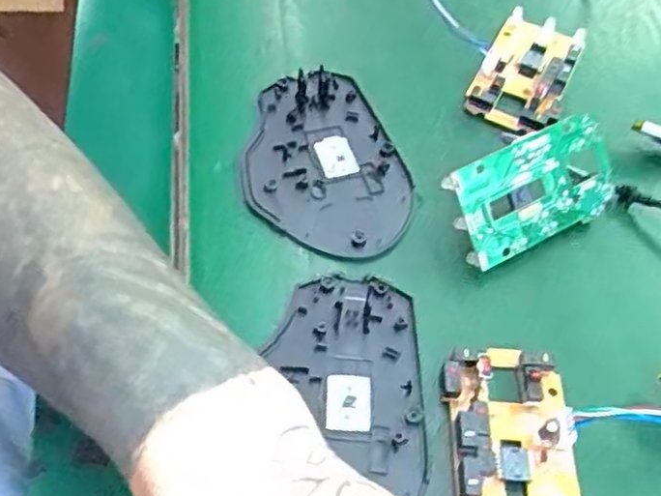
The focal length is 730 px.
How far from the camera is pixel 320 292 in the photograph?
1.005ft

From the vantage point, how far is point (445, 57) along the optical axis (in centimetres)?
37.9

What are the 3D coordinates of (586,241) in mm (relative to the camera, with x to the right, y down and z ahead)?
(116, -3, 333)

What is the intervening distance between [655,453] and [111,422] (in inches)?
8.01

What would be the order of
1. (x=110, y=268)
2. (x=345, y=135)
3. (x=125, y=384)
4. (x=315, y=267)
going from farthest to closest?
(x=345, y=135)
(x=315, y=267)
(x=110, y=268)
(x=125, y=384)

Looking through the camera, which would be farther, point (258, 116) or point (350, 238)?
point (258, 116)

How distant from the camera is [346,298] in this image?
30.5 cm

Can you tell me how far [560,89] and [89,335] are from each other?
27.7 cm

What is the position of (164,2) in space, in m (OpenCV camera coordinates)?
(-0.091, -0.135, 0.401)

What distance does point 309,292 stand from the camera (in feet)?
1.006

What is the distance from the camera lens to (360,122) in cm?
36.2

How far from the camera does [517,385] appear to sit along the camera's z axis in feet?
0.940

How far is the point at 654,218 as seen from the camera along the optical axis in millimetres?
339

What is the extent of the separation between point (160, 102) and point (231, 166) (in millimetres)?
68

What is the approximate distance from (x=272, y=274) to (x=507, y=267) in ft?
0.333

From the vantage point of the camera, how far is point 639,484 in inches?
11.05

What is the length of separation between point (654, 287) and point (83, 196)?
9.55 inches

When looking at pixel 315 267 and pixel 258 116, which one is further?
pixel 258 116

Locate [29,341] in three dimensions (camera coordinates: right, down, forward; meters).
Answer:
(-0.086, 0.027, 0.209)

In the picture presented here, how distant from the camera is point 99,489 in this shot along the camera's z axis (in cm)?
24.9

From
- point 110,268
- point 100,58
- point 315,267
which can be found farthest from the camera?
point 100,58

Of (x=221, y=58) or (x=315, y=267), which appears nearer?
(x=315, y=267)

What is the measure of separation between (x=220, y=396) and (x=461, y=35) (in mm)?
260
